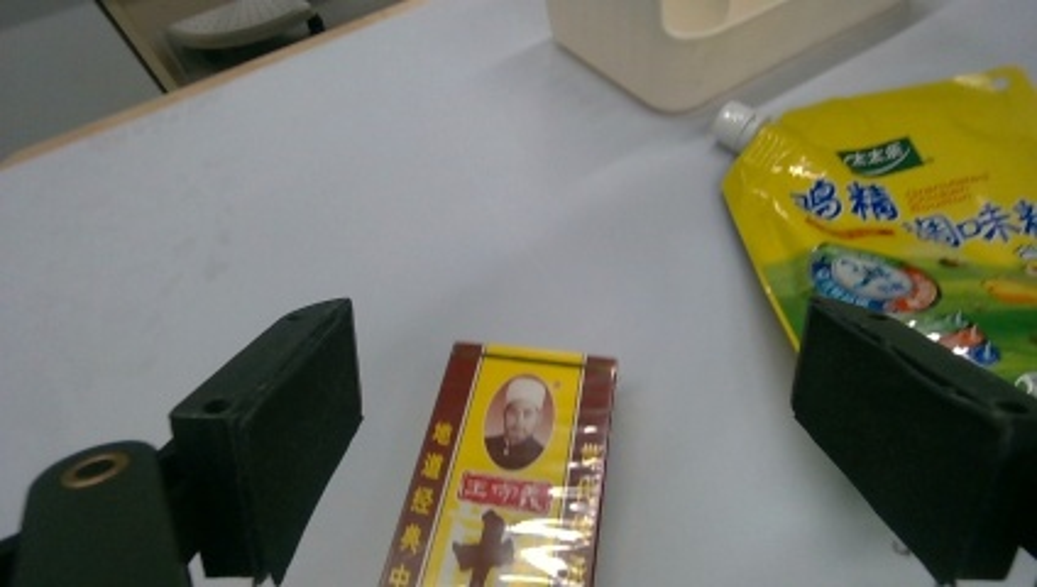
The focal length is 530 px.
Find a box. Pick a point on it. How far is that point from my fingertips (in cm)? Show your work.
Where the fingertips would meet: at (564, 329), depth ≈ 11.4 cm
Box: at (514, 470), depth ≈ 16.1 cm
Ahead = object depth - fingertip depth = 16.1 - 11.4 = 4.7 cm
Right of the fingertips ≈ -1.1 cm
Down from the fingertips ≈ 4.6 cm
Total distance = √(ahead² + right² + down²) = √(4.7² + (-1.1)² + 4.6²) = 6.7 cm
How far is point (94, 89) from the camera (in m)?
1.11
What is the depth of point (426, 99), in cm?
33.1
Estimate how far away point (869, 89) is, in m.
0.29
